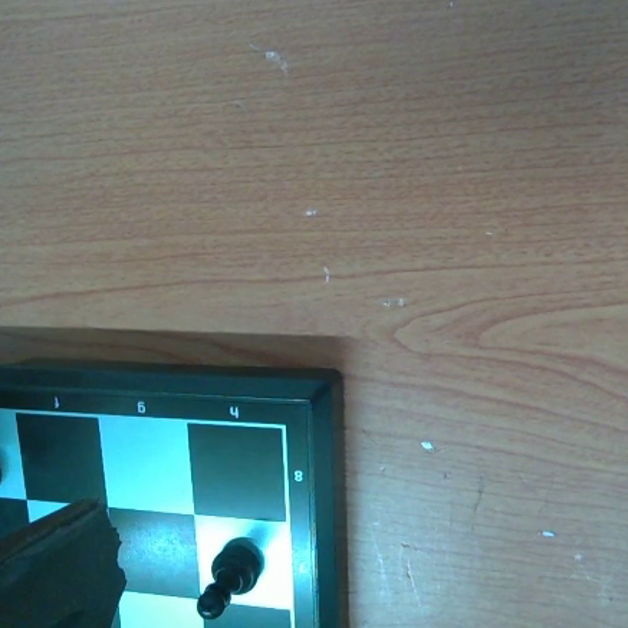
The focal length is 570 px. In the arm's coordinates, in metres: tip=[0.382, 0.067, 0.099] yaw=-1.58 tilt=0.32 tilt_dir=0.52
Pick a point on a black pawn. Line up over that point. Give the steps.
Black pawn: pixel (234, 566)
Going straight down, the gripper lands at: (437, 403)
Gap right in the image ≈ -0.062 m
Gap up in the image ≈ -0.051 m
Image right, in the arm's axes = (cos(yaw), sin(yaw)) = (cos(-1.58), sin(-1.58)) = (-0.009, -1.000)
Image up, in the arm's axes = (-sin(yaw), cos(yaw)) = (1.000, -0.009)
Move = gap right * image right + gap up * image up = -0.062 * (-0.009, -1.000) + (-0.051) * (1.000, -0.009) = (-0.050, 0.062) m
Goal = tip + move = (0.382, 0.067) + (-0.050, 0.062) = (0.332, 0.129) m
Length of the move = sqrt((-0.050)^2 + 0.062^2) = 0.080 m
Lined up already (within 0.02 m)? 0.080 >= 0.02, so no
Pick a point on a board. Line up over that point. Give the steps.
Board: pixel (200, 459)
Going straight down, the gripper lands at: (437, 403)
Gap right in the image ≈ -0.074 m
Gap up in the image ≈ -0.018 m
Image right, in the arm's axes = (cos(yaw), sin(yaw)) = (cos(-1.58), sin(-1.58)) = (-0.009, -1.000)
Image up, in the arm's axes = (-sin(yaw), cos(yaw)) = (1.000, -0.009)
Move = gap right * image right + gap up * image up = -0.074 * (-0.009, -1.000) + (-0.018) * (1.000, -0.009) = (-0.017, 0.074) m
Goal = tip + move = (0.382, 0.067) + (-0.017, 0.074) = (0.365, 0.141) m
Length of the move = sqrt((-0.017)^2 + 0.074^2) = 0.076 m
Lined up already (within 0.02 m)? 0.076 >= 0.02, so no
